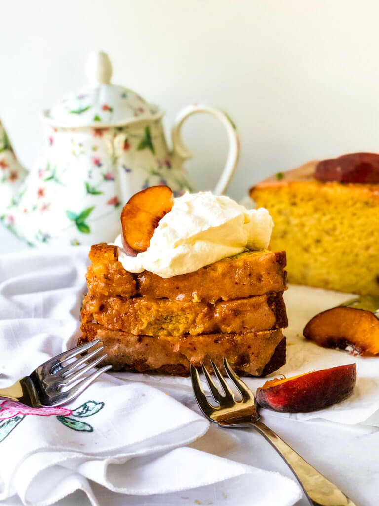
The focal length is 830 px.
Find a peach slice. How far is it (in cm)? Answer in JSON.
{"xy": [308, 390], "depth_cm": 39.8}
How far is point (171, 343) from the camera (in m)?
0.438
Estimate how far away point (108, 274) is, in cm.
43.5
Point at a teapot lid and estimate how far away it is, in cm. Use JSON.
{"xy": [100, 102], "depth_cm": 58.6}
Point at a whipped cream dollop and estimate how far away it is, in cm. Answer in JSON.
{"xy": [199, 235], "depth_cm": 42.8}
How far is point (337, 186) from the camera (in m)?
0.574
